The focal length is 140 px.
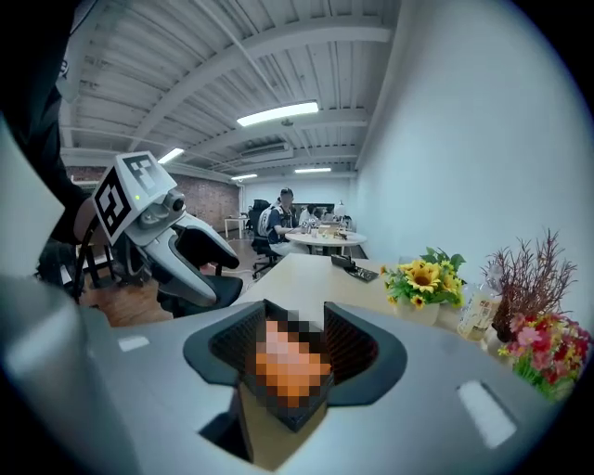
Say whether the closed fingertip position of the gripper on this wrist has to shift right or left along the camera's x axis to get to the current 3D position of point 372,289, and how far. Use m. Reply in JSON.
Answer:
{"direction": "right", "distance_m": 0.305}

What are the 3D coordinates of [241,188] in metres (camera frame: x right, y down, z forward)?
(-2.300, -1.940, 5.594)

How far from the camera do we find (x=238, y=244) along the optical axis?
173.41 inches

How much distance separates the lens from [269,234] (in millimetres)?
2046

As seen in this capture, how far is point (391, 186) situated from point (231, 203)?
5788mm

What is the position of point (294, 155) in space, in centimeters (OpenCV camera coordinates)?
(-2.2, -260.8, 424.8)

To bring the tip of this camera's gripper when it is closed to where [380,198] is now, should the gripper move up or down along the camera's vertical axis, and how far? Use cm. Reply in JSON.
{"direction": "up", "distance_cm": 67.8}

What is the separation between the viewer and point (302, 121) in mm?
2382

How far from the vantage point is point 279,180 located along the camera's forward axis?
525.5 cm

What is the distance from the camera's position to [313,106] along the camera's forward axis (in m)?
1.462

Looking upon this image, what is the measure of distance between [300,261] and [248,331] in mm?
760

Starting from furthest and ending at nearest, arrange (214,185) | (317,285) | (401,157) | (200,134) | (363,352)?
(214,185) → (200,134) → (401,157) → (317,285) → (363,352)

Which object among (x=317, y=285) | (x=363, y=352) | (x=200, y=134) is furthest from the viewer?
(x=200, y=134)

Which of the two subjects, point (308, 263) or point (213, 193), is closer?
point (308, 263)

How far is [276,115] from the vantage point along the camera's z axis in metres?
1.694

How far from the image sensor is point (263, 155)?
151.49 inches

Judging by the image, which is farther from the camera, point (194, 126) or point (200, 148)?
point (200, 148)

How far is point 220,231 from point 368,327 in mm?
6327

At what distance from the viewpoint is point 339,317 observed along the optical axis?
72 mm

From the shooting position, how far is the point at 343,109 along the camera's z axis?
2118mm

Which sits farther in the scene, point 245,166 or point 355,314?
point 245,166

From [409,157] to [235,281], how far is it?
205.4 centimetres

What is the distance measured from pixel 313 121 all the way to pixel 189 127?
110.60 inches

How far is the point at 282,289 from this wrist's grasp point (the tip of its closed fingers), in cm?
43.7

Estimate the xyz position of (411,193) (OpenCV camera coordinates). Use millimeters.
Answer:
(1177, -410, 1135)

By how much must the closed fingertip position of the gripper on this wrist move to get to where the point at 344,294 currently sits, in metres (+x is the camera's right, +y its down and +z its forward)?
(0.187, 0.168, 0.359)

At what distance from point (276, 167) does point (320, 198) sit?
2.146 m
